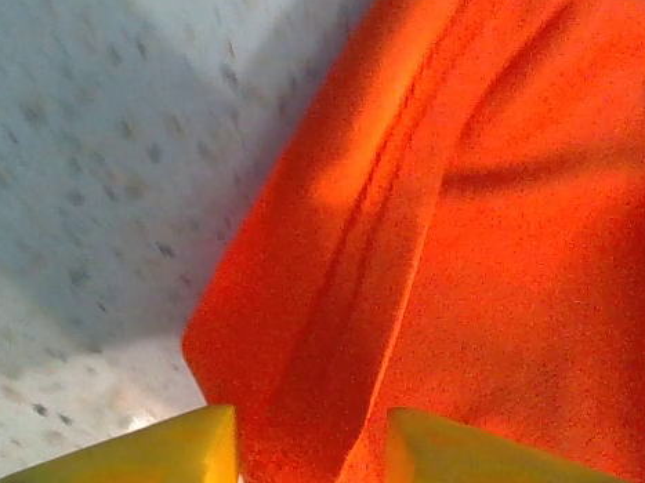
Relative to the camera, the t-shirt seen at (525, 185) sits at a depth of 13 centimetres.
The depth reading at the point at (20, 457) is 11 centimetres.
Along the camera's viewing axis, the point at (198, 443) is 7 centimetres out.
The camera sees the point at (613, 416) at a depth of 15 centimetres.
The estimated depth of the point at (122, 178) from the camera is 10 centimetres.
